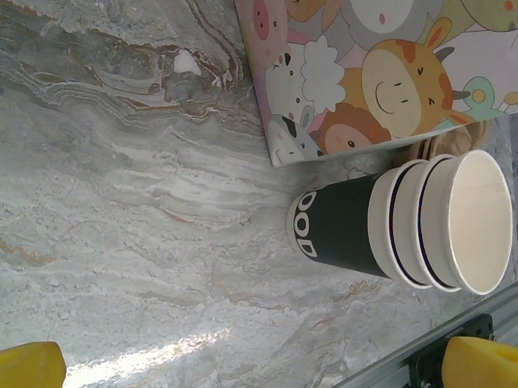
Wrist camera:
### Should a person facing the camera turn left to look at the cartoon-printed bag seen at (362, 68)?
yes

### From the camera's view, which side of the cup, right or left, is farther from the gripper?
right

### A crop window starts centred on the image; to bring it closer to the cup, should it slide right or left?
right

